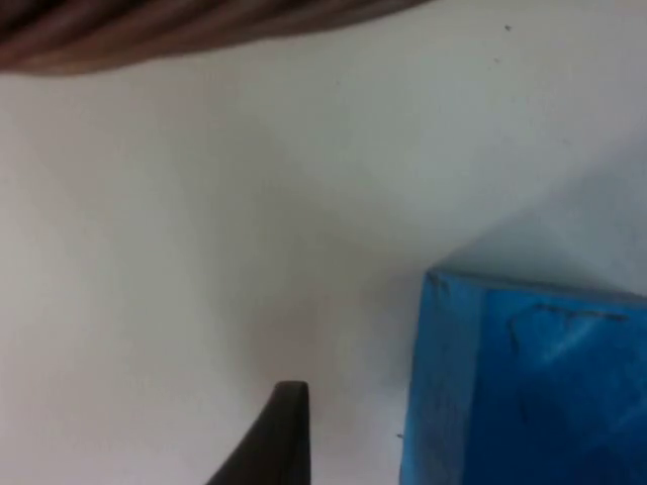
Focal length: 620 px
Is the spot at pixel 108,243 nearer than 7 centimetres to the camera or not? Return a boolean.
False
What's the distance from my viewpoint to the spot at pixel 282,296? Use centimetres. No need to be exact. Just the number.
14
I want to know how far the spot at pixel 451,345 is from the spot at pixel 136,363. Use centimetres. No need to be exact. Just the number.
7
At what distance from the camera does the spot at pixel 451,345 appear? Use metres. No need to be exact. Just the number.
0.10
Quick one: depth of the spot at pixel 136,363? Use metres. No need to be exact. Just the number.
0.14
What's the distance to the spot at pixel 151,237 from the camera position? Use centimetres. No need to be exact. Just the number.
13
